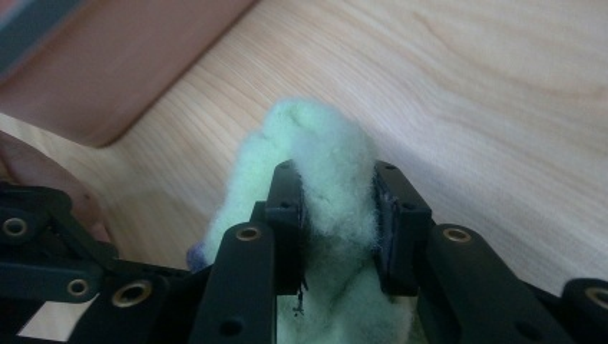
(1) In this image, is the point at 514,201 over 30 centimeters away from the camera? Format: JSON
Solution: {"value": false}
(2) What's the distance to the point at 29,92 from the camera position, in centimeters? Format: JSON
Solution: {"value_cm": 16.9}
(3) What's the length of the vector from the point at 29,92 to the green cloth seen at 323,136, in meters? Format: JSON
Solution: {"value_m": 0.175}
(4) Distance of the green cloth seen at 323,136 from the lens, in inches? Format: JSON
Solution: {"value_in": 3.8}
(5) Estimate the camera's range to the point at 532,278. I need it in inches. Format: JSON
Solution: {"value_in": 4.5}
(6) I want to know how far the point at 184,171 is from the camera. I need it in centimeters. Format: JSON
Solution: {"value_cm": 19.0}
